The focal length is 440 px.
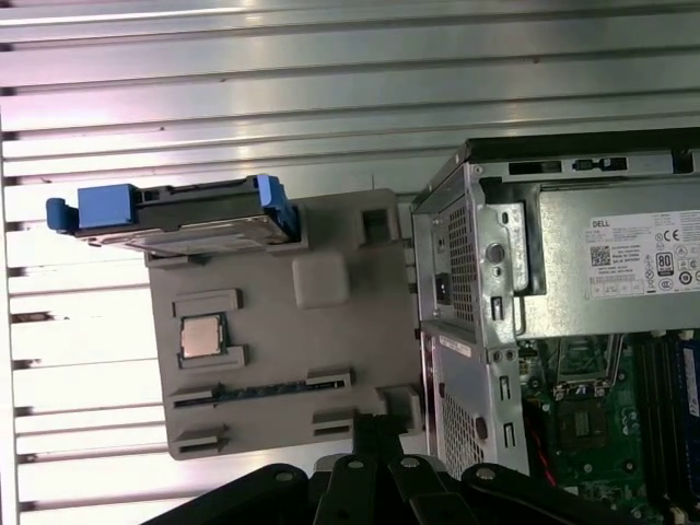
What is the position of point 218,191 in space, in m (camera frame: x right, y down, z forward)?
(-0.067, -0.039, 0.224)

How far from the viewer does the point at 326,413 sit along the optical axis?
1.189ft

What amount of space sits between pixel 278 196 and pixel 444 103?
0.772 ft

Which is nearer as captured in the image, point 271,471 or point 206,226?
point 271,471

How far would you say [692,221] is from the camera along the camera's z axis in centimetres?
22.6

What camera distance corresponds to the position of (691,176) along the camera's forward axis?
22.3 cm

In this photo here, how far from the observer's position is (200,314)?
36.3 centimetres

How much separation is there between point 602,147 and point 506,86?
20.3cm

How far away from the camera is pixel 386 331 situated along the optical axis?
372 mm

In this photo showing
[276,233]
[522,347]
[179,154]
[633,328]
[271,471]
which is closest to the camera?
[271,471]

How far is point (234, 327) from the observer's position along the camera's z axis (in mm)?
366

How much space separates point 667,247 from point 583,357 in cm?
16.2

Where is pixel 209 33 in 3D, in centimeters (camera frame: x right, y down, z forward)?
(-12.4, -21.0, 38.6)

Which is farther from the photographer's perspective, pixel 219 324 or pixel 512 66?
pixel 512 66

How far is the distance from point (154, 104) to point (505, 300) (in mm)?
342

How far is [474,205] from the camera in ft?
0.69

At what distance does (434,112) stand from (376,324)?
7.71 inches

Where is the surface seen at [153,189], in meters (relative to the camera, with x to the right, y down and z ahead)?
(-0.100, -0.040, 0.223)

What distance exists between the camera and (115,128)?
38.1 centimetres

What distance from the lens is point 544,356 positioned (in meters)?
0.36

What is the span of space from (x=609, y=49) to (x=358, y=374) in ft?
1.23

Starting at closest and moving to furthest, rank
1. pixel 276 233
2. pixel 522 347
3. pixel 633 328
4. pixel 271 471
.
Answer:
pixel 271 471, pixel 633 328, pixel 276 233, pixel 522 347
